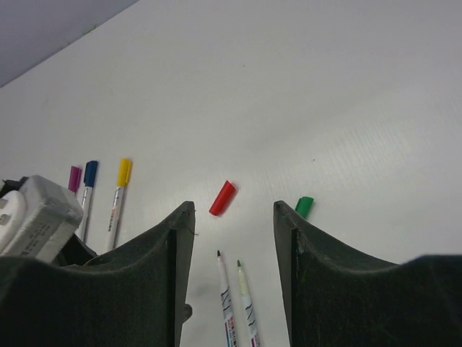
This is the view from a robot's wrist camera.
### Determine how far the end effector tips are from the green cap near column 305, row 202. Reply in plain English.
I estimate 0.151 meters.

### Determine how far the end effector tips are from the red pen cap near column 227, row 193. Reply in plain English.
I estimate 0.171 meters.

